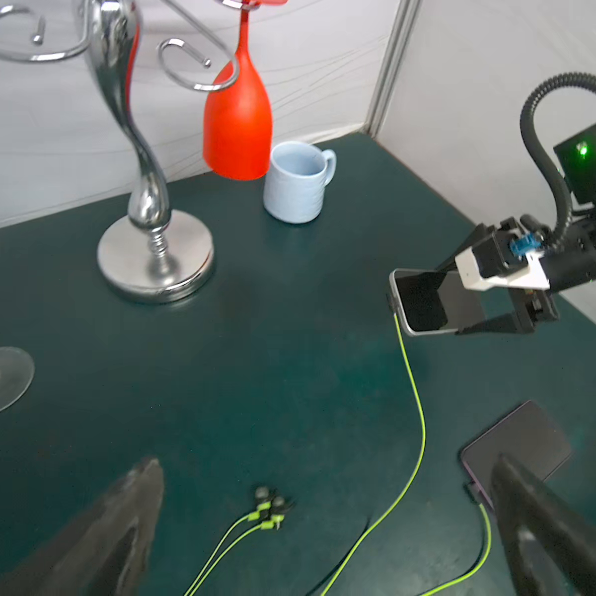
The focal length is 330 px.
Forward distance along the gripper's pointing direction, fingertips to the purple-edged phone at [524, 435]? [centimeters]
23.4 centimeters

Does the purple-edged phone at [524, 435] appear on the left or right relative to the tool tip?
right

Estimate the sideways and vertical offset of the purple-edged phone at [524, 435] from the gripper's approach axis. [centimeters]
right: 25.0 centimeters, down: 25.6 centimeters

